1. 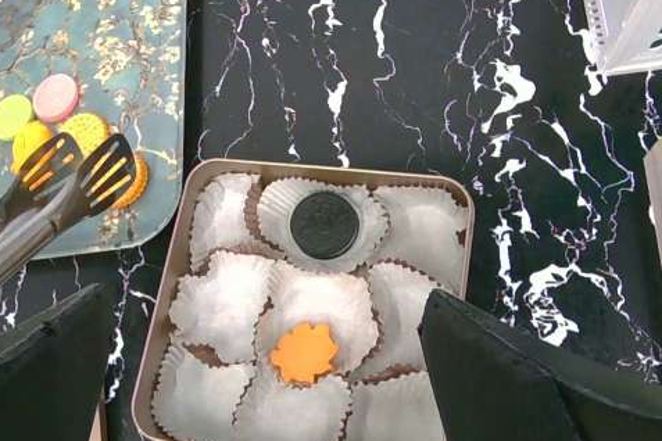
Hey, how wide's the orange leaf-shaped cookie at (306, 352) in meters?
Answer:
Around 0.039m.
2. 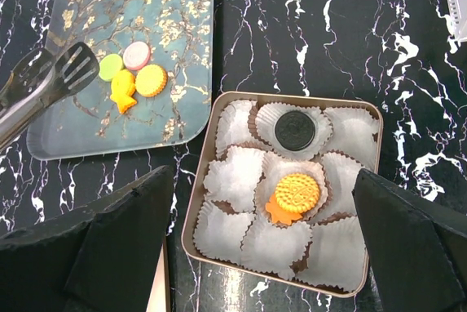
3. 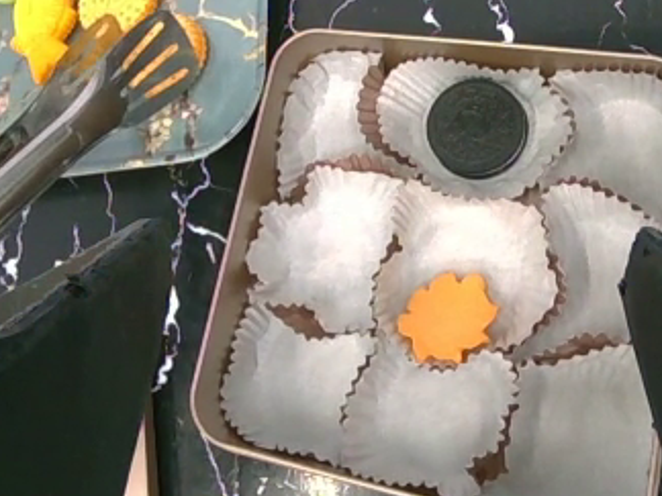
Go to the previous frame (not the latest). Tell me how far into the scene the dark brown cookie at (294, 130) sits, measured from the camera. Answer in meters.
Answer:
Around 0.372m.
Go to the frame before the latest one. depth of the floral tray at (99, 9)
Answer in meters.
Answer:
Around 0.539m.
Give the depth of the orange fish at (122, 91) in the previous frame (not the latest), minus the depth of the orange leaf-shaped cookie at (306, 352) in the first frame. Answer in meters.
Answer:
0.109m.
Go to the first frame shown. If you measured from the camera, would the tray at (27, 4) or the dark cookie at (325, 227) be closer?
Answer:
The dark cookie.
